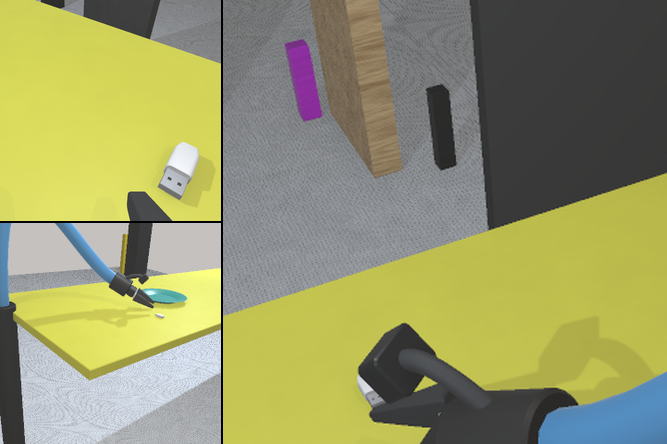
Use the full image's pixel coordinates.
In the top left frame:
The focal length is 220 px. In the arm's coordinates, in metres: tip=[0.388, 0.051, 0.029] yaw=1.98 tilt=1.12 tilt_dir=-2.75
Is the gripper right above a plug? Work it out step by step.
Plug: at (179, 170)
Going straight down, the gripper lands at: (56, 218)
Gap right in the picture ≈ 0.064 m
Gap up in the picture ≈ 0.022 m
Picture right, in the arm's axes = (cos(yaw), sin(yaw)) = (cos(1.98), sin(1.98)) = (-0.398, 0.917)
Picture up, in the arm's axes = (-sin(yaw), cos(yaw)) = (-0.917, -0.398)
Move = gap right × picture right + gap up × picture up = 0.064 × (-0.398, 0.917) + 0.022 × (-0.917, -0.398) = (-0.046, 0.050) m
New position = tip + move = (0.388, 0.051) + (-0.046, 0.050) = (0.342, 0.101) m
Length of the move = √((-0.046)² + 0.050²) = 0.068 m
Lined up (within 0.02 m)? 0.068 ≥ 0.02, so no
